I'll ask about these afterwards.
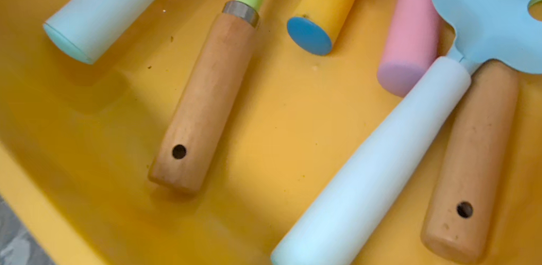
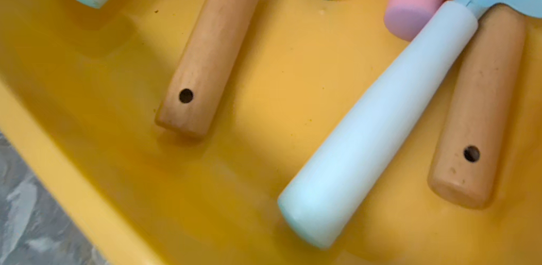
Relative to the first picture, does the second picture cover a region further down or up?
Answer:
Down
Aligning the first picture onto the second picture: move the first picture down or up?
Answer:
Up
